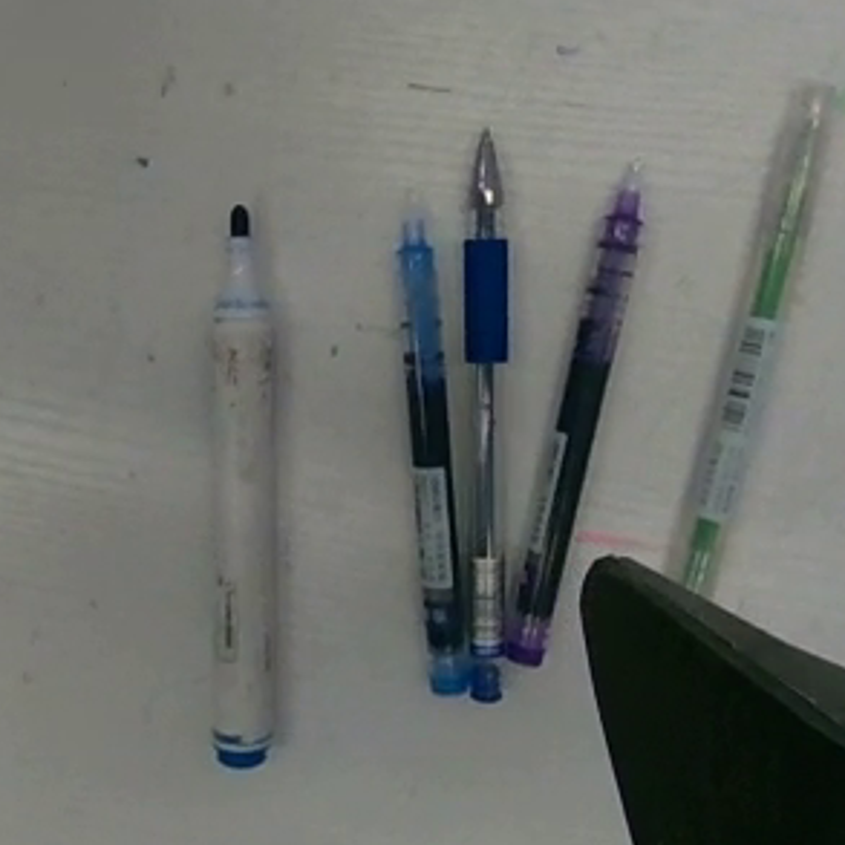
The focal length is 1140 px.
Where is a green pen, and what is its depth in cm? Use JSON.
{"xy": [808, 125], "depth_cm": 25.5}
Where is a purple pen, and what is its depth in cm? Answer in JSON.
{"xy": [595, 341], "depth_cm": 26.2}
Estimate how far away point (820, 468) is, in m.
0.267
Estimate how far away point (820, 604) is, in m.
0.270
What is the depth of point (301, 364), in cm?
28.0
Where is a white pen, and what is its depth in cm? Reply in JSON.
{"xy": [243, 315], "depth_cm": 27.9}
